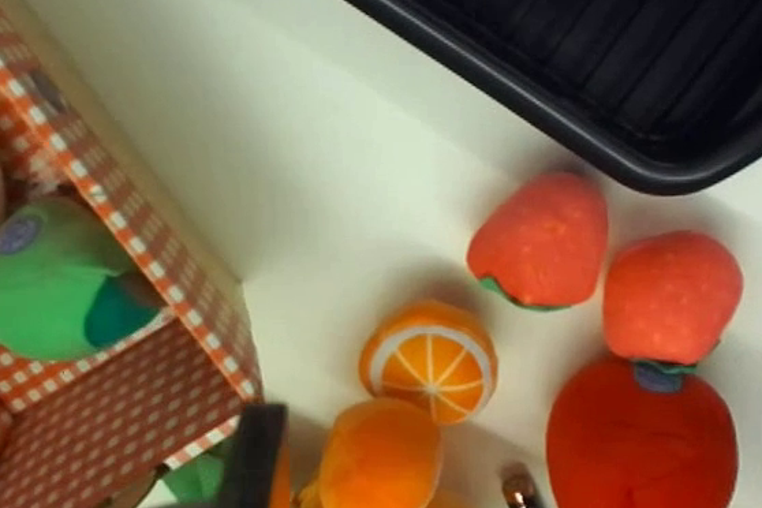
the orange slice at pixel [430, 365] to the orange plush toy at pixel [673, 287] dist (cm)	10.1
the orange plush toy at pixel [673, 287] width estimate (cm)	5.1
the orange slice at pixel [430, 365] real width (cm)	5.5
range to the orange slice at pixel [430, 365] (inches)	16.3
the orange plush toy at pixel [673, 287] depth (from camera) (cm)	38.9
